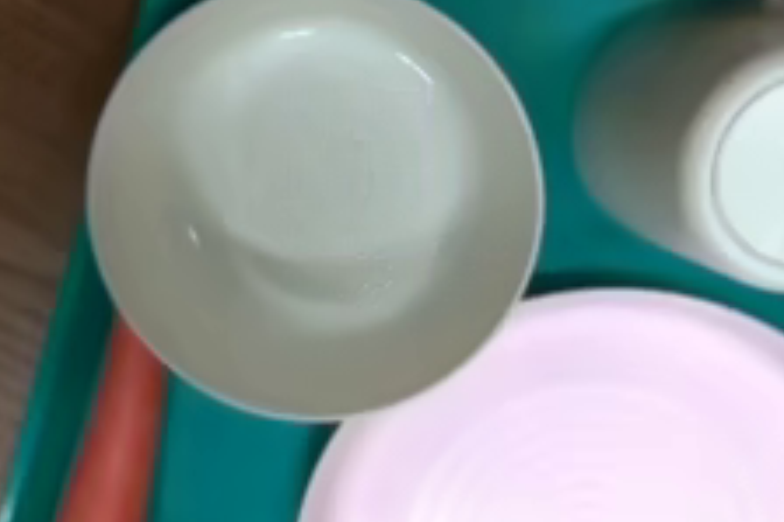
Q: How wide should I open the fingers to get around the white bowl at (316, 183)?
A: About 12cm.
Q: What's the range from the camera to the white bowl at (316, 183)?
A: About 34cm.
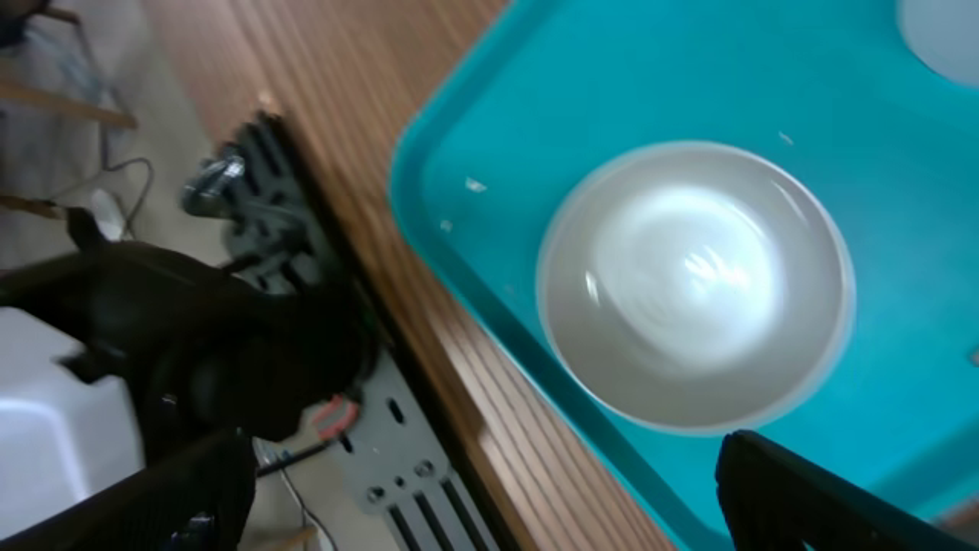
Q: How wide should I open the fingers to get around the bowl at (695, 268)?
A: About 13cm.
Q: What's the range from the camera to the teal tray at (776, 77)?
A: About 23cm.
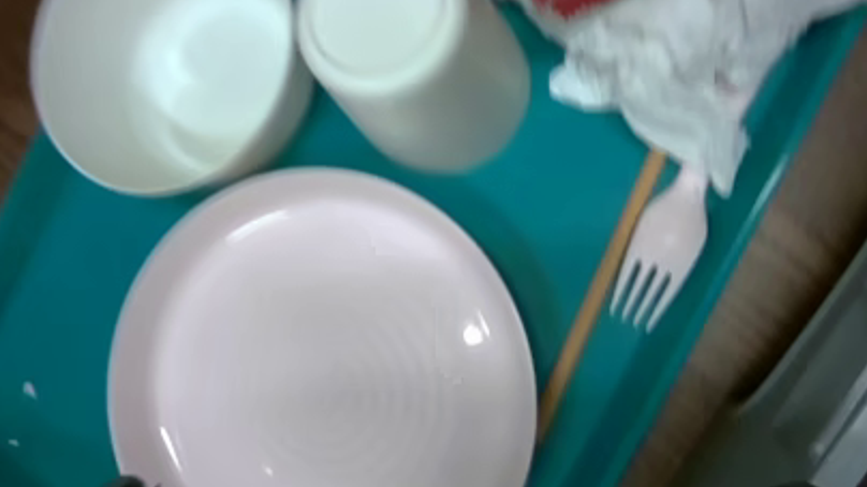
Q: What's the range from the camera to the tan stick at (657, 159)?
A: About 27cm.
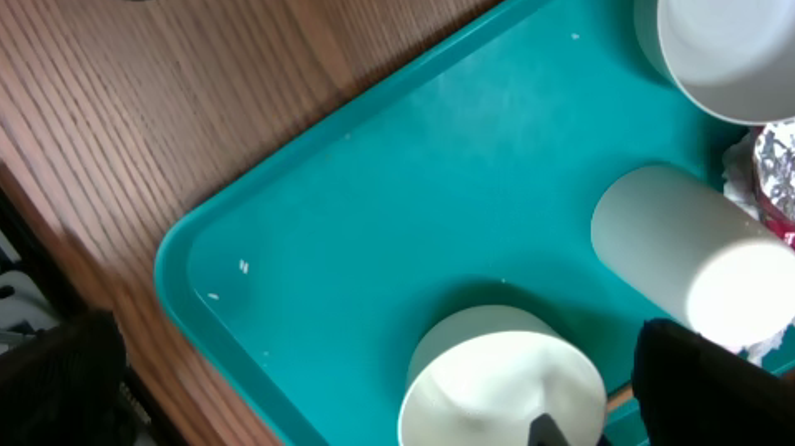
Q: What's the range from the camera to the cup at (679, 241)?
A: About 26cm.
